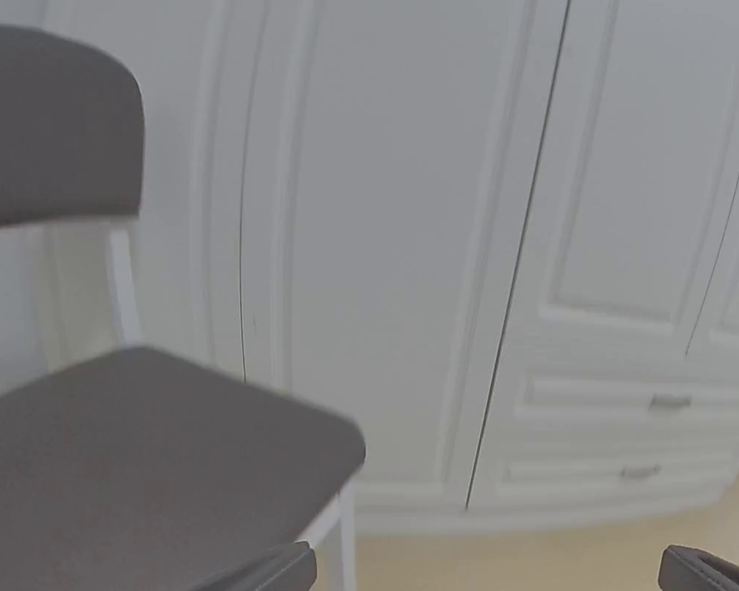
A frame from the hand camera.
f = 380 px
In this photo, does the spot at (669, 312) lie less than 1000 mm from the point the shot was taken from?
Yes.
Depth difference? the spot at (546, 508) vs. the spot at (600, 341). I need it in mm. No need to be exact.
About 96 mm.
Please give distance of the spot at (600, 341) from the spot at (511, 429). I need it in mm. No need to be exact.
About 224 mm.
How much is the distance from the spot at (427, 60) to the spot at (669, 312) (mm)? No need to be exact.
About 576 mm.
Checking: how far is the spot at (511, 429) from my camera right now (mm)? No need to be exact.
About 616 mm.
